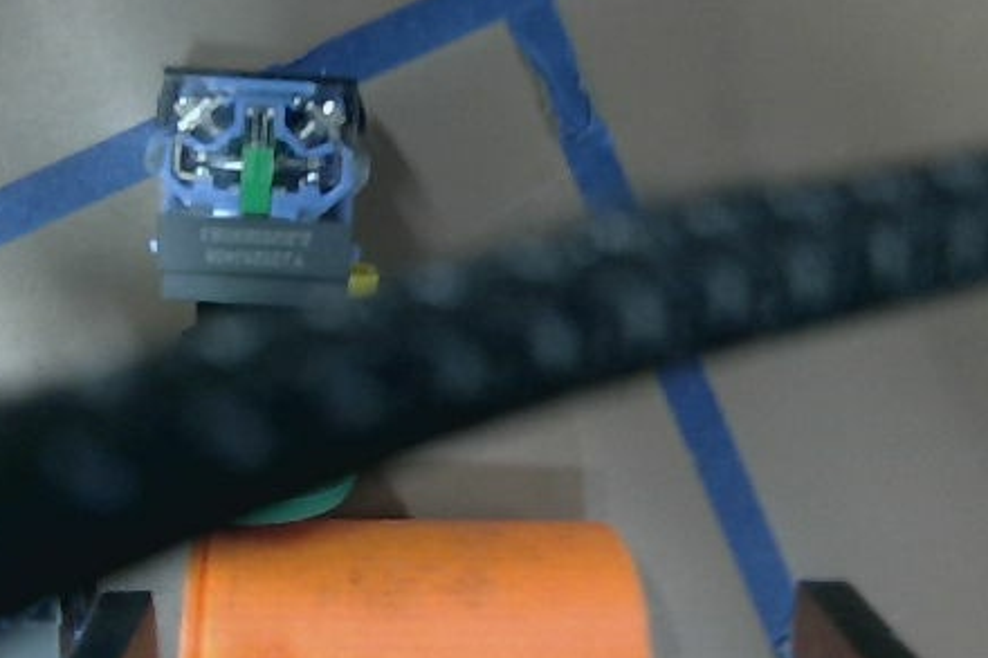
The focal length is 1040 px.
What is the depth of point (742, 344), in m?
0.22
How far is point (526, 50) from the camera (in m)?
0.20
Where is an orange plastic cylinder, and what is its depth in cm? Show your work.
Pixel: (358, 647)
Endpoints: (183, 646), (650, 646)
Span in pixels = 650 - 183 = 467 px
Actual span ≈ 8.3 cm
Depth = focal length * actual span / span in pixels = 1040 * 8.3 / 467 = 18.5 cm
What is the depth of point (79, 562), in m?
0.20
